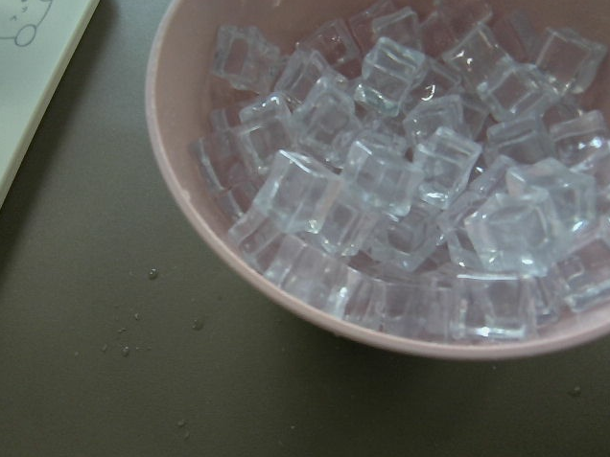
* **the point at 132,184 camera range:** 24.8 centimeters
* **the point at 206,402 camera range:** 20.3 centimeters
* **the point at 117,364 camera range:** 20.9 centimeters
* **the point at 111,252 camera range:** 23.2 centimeters
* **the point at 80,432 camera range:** 19.7 centimeters
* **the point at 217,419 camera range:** 20.0 centimeters
